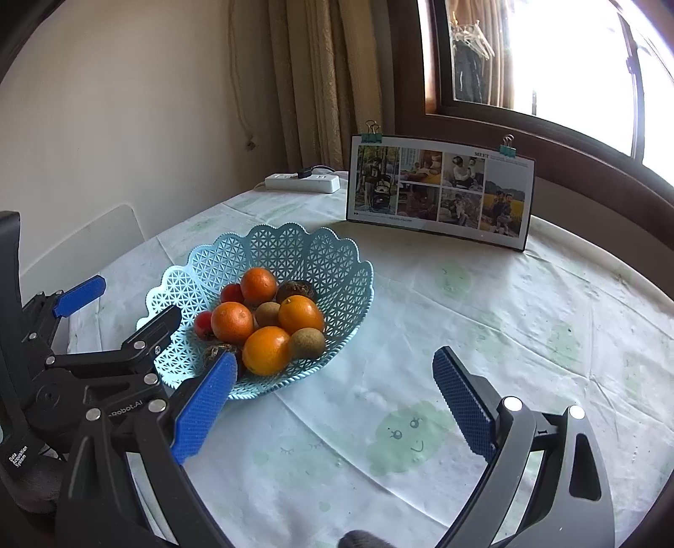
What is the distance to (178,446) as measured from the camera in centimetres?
5.7

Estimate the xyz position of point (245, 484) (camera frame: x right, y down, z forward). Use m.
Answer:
(-0.061, 0.141, 0.127)

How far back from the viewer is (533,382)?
163 millimetres

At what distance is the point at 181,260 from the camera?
0.36m

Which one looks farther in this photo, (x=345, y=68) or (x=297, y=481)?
(x=345, y=68)

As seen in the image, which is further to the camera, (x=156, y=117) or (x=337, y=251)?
(x=156, y=117)

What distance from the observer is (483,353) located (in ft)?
0.65

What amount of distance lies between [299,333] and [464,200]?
0.999ft

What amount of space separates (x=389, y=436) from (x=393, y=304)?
0.449 feet

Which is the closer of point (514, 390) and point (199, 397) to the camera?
point (199, 397)

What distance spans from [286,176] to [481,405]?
60.8 cm

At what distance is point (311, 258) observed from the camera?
28.4 centimetres

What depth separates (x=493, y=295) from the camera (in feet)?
0.83

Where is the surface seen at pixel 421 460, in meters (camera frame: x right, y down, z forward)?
(0.058, 0.122, 0.136)

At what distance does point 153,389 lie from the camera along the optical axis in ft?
0.29

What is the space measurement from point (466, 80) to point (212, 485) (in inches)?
54.90

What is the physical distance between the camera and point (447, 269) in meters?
0.30

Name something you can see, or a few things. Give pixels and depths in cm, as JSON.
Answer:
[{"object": "curtain", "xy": [319, 85], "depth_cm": 65.5}, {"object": "cloth-covered table", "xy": [485, 302], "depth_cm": 24.6}, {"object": "photo card", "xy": [441, 192], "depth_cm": 34.6}, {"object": "white power strip", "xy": [303, 183], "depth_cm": 54.7}, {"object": "pale blue lattice basket", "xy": [337, 269], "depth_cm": 26.1}]
